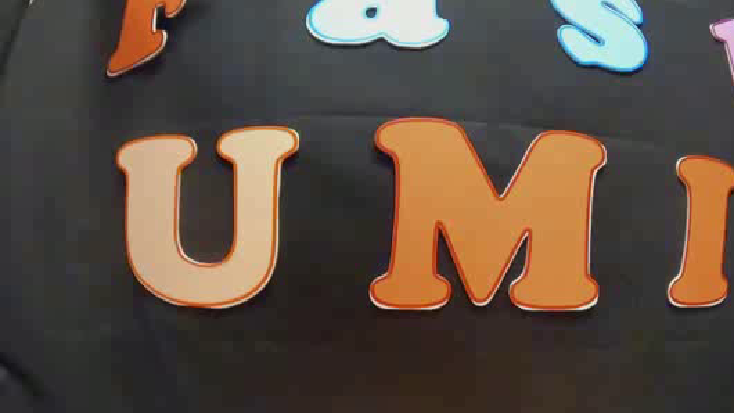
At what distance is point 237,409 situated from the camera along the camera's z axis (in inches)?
24.69

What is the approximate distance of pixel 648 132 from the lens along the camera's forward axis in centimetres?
69.0

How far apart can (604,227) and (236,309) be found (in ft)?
2.033

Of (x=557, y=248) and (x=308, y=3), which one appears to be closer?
(x=557, y=248)

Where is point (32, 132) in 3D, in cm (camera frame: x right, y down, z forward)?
(-65.7, -20.6, 69.1)

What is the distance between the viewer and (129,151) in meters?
0.707

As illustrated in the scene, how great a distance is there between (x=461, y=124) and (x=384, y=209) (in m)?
0.204

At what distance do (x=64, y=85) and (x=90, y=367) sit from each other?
63.6cm

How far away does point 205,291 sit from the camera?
0.650 meters

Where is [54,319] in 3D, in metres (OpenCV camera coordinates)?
(-0.540, 0.190, 0.601)

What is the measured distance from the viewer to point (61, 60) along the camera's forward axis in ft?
2.464

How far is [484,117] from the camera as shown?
70.0 centimetres

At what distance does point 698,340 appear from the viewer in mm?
639

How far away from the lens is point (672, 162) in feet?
2.245

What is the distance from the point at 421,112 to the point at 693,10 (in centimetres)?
77.4

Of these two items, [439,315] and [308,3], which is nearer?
[439,315]

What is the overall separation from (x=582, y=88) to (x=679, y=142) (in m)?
0.227

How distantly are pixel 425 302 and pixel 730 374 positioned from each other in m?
0.692

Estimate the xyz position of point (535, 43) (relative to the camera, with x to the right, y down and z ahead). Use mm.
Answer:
(295, -347, 717)

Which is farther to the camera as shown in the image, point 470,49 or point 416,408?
point 470,49

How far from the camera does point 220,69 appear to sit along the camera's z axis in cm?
73.7
